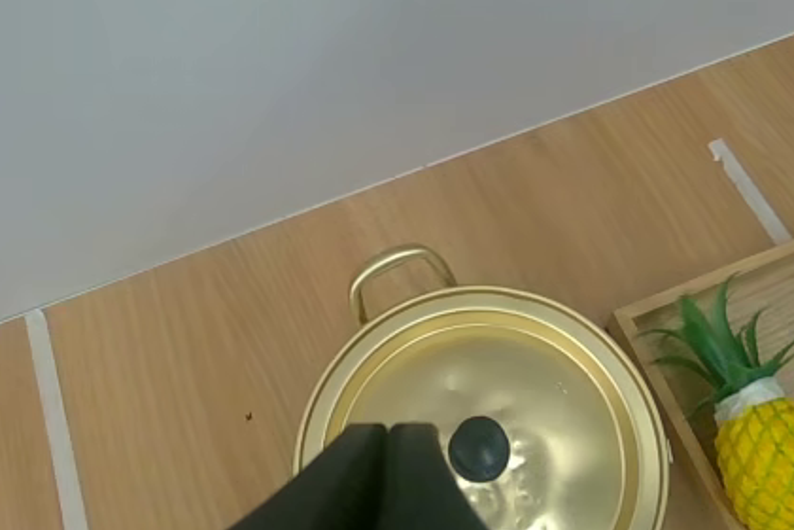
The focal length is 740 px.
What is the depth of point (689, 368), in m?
0.399
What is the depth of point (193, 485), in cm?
40.9
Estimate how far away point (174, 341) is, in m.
0.448
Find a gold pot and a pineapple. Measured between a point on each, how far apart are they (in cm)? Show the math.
Gold pot: pixel (554, 443), depth: about 34.2 cm
Pineapple: pixel (785, 472), depth: about 34.1 cm
Gap across the image: about 10.8 cm
Depth gap = 34.2 - 34.1 = 0.1 cm
Total distance = sqrt(gap across the image^2 + depth gap^2) = sqrt(10.8^2 + 0.1^2) = 10.8 cm
